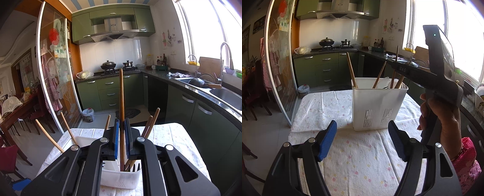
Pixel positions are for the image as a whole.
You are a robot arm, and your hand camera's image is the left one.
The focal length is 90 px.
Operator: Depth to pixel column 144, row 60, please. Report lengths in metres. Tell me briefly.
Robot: I'd say 2.118 meters.
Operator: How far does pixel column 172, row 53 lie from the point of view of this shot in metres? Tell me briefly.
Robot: Around 1.335 meters.
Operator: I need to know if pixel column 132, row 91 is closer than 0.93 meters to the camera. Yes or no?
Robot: No.
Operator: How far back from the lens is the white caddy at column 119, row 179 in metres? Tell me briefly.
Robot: That's 0.100 meters.
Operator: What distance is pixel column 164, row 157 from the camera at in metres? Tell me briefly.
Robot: 0.060 meters from the camera.
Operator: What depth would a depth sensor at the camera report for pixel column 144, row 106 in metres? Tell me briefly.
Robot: 1.959 meters from the camera.
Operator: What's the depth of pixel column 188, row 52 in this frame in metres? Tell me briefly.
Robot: Pixel column 188, row 52 sits about 1.008 meters away.
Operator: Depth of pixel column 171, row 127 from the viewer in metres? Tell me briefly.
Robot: I'd say 0.363 meters.
